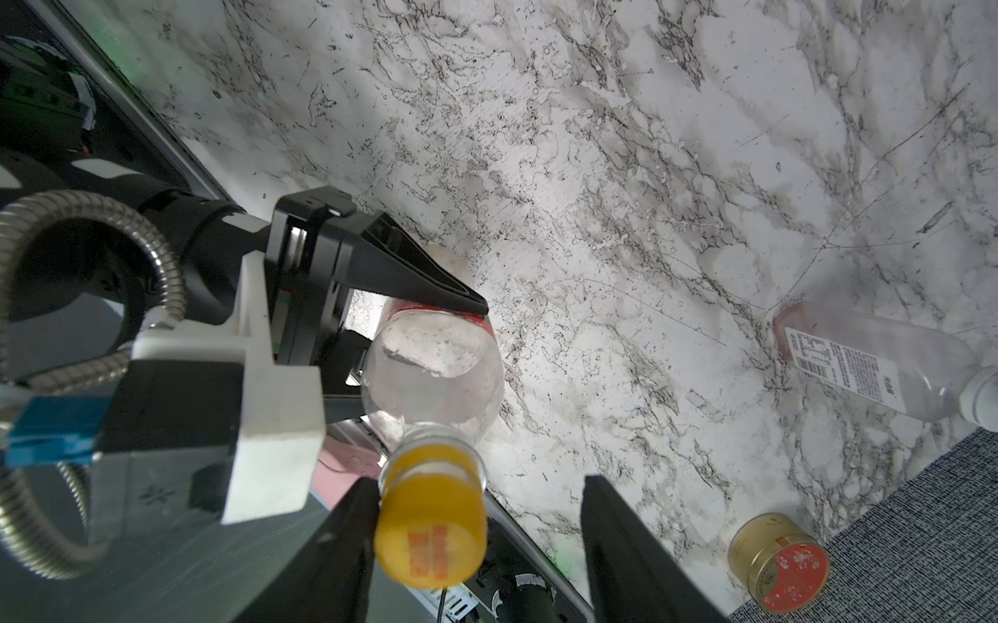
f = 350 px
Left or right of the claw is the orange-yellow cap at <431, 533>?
left
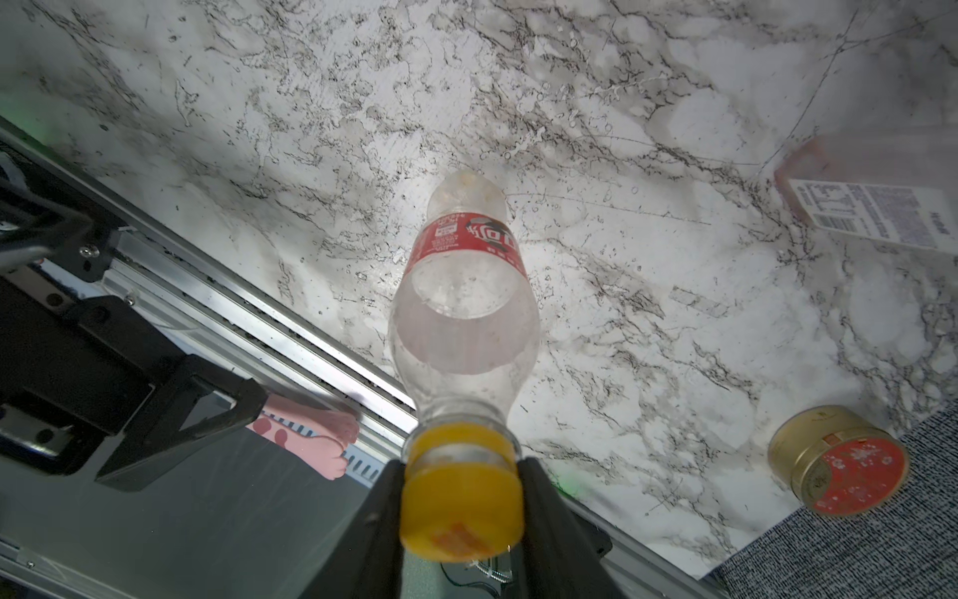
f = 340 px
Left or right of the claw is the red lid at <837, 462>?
right
